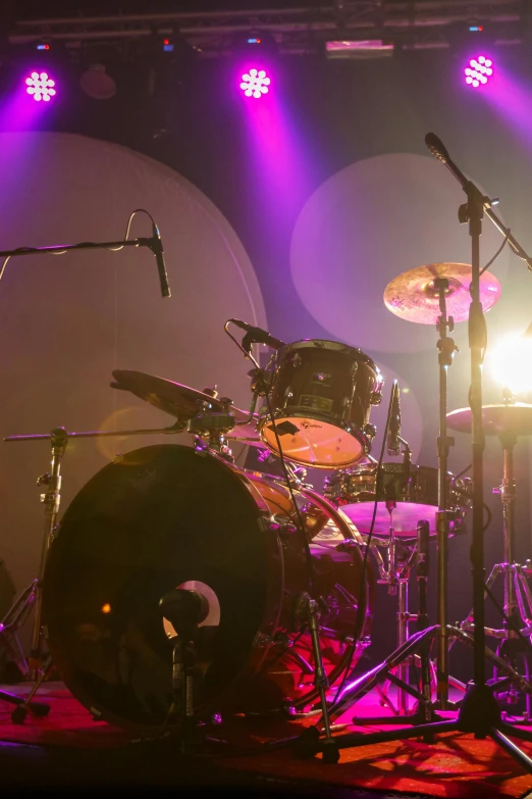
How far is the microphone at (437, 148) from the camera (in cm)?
244.5
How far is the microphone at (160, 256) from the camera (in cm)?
317.2
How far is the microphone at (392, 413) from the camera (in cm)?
326.0
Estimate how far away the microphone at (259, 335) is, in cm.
293.8
